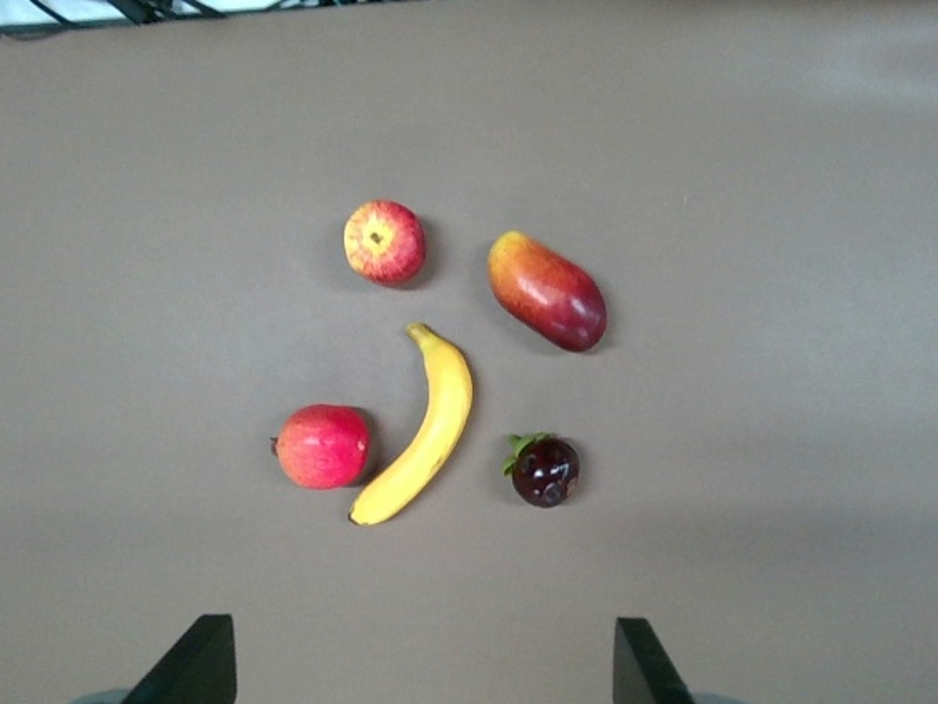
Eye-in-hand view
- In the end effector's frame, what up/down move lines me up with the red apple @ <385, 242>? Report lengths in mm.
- Up by 166 millimeters
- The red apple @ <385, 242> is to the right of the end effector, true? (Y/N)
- N
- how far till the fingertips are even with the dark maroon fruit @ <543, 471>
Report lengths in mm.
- ~372 millimeters
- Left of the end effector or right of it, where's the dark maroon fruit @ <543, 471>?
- Right
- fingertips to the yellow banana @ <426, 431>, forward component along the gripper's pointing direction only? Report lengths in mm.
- ~403 millimeters
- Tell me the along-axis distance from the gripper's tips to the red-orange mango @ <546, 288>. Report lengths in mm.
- ~375 millimeters
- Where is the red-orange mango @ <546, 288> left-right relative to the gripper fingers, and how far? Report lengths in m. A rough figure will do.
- Right by 0.08 meters
